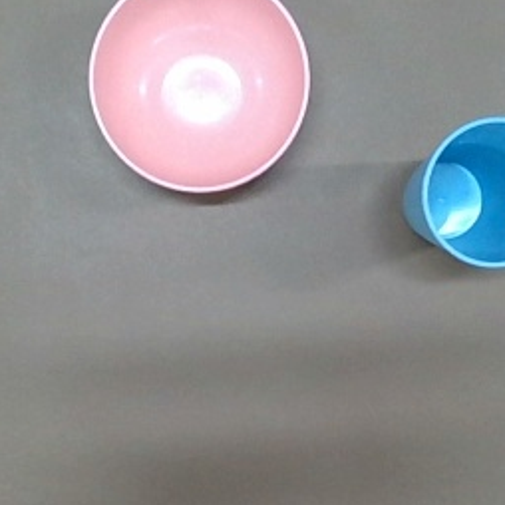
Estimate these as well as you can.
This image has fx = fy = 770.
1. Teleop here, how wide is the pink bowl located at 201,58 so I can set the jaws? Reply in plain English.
Somewhere near 13.4 cm.
